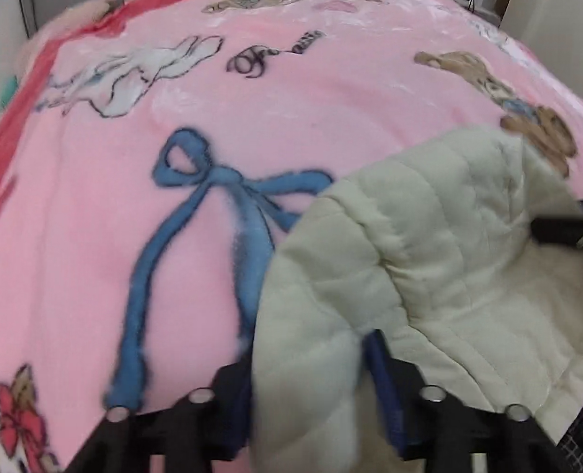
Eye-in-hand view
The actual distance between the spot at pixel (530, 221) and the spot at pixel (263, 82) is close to 9.4 inches.
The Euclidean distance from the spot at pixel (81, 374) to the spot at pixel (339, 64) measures 13.0 inches.
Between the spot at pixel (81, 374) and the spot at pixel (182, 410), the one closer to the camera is the spot at pixel (182, 410).
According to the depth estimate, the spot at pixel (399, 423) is 2.4 inches from the camera.
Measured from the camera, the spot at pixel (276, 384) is 3.4 inches away.
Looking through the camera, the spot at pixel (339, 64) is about 10.2 inches away.
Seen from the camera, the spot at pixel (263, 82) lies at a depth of 9.5 inches.
